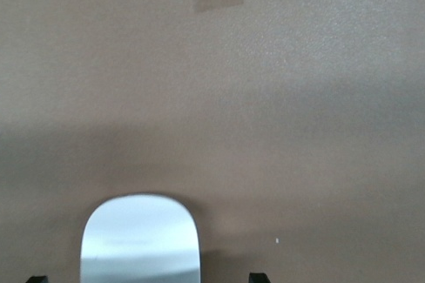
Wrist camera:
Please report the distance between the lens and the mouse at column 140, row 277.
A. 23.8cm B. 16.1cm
B.
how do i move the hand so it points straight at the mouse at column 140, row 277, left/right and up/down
0.4cm to the left, 0.3cm up
